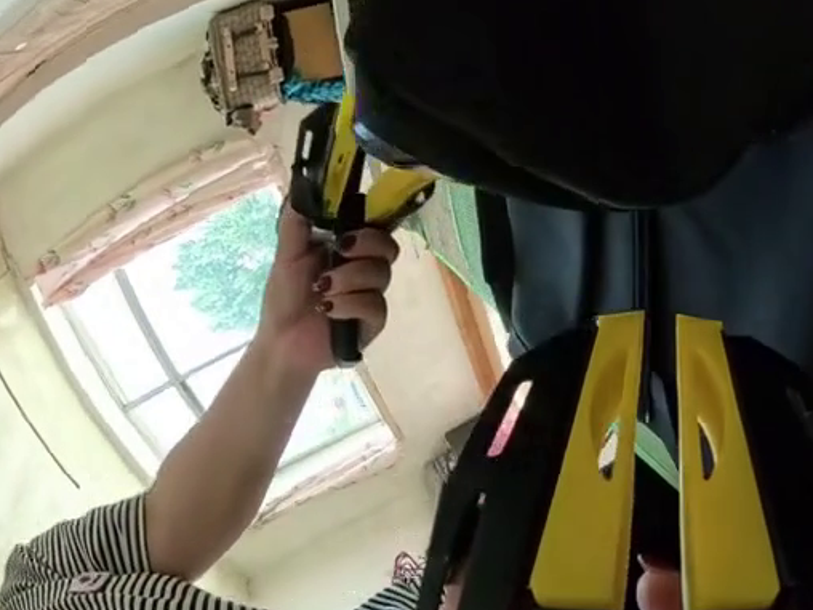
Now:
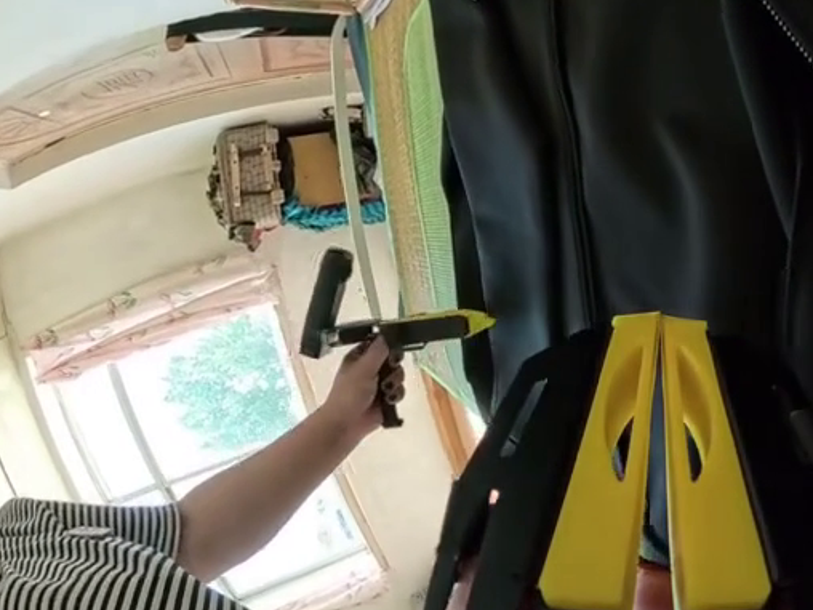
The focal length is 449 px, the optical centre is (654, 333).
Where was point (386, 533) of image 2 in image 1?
[399, 402]
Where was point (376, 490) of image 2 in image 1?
[388, 358]
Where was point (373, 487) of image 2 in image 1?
[384, 355]
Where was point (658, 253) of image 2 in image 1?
[780, 250]
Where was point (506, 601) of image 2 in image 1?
on the gripper
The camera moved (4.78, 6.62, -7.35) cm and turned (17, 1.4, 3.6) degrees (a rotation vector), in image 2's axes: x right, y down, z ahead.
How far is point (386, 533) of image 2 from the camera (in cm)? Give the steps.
Match in image 1: (399, 402)
Lens distortion: too large to triangulate
Depth ≈ 316.4 cm
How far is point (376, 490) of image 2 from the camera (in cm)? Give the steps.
Match in image 1: (388, 358)
Lens distortion: too large to triangulate
Depth ≈ 303.0 cm
